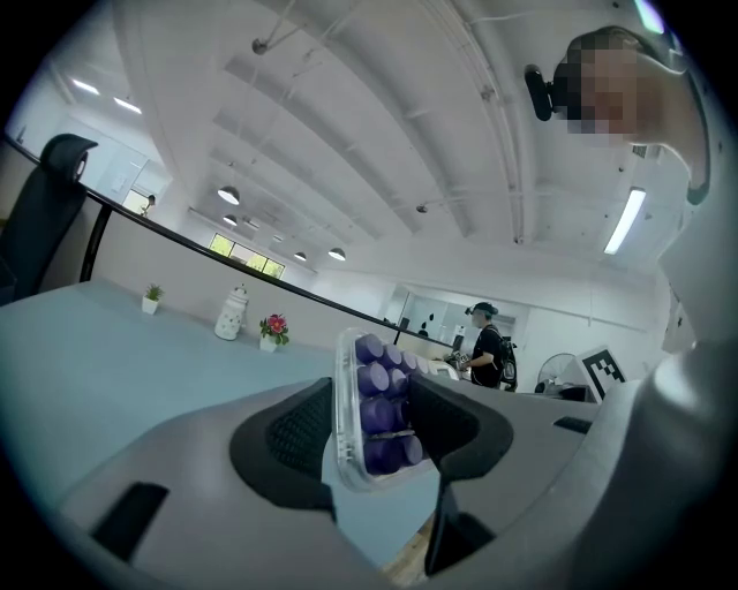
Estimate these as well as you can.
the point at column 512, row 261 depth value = 2.88 metres
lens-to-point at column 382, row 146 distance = 2.50 metres
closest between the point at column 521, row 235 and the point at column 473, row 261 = The point at column 521, row 235
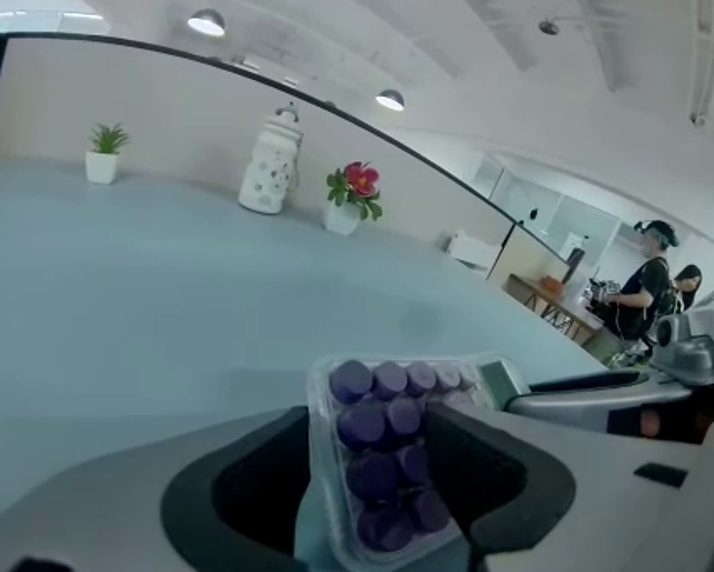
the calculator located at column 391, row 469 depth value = 0.08 metres
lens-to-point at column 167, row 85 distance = 0.33 metres
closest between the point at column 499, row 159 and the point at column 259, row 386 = The point at column 259, row 386
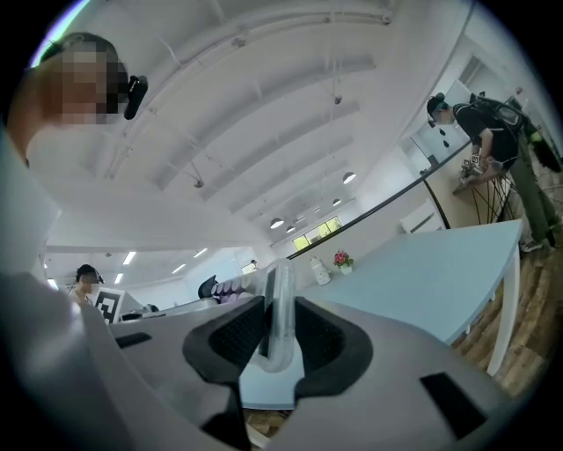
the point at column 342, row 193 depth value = 6.85 metres
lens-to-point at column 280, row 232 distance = 7.11 metres
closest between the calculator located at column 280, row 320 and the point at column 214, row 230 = The calculator located at column 280, row 320
